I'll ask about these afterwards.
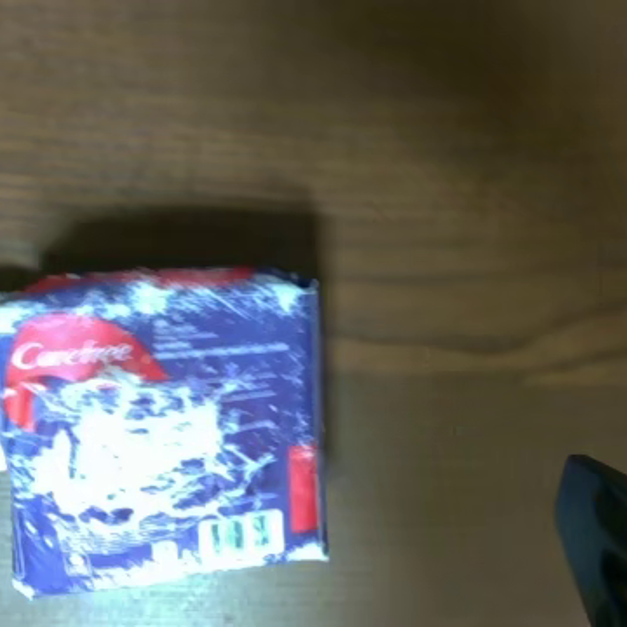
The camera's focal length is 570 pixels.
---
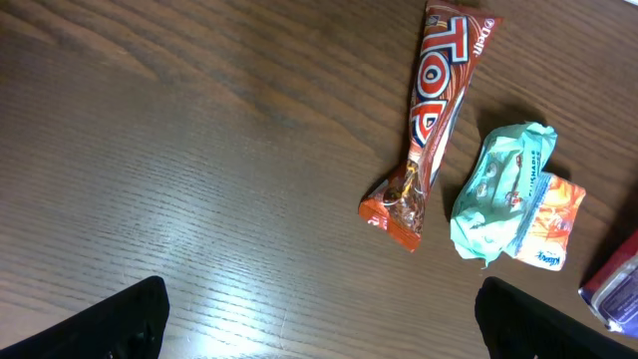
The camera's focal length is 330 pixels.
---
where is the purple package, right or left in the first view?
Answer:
left
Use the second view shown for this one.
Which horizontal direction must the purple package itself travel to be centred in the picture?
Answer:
left
